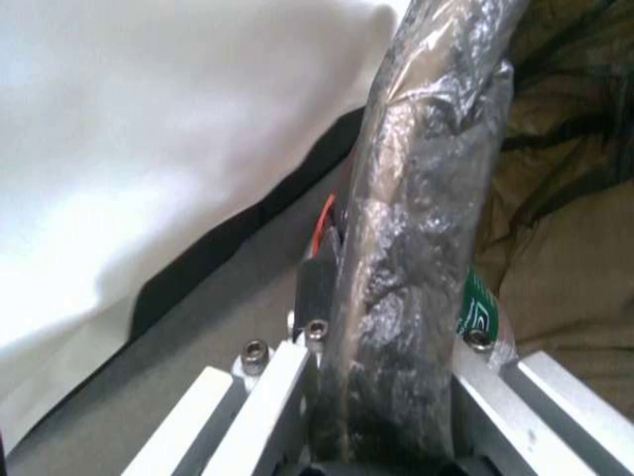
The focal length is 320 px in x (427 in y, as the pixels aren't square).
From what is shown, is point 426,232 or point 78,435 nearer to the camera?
point 426,232

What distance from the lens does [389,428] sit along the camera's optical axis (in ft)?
0.25

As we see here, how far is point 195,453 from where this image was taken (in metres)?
0.07

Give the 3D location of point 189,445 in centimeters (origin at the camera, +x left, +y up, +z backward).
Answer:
(2.7, -3.2, -6.7)

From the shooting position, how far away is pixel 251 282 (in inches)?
11.17

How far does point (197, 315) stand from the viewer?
0.879 ft

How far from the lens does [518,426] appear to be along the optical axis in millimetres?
65

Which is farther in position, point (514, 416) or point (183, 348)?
point (183, 348)

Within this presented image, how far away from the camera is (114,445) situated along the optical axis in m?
0.23

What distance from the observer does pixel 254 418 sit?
7.2cm

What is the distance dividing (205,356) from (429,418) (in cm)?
21.8

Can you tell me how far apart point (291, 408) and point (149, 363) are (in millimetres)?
211

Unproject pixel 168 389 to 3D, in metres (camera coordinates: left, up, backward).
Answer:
(0.113, -0.086, -0.247)

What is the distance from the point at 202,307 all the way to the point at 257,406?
0.22 m

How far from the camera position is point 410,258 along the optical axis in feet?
0.25

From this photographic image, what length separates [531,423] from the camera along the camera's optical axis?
66 mm

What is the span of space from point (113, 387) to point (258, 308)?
11.5 centimetres

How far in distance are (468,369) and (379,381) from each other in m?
0.02

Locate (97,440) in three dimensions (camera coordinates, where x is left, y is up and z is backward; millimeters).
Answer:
(156, -107, -228)
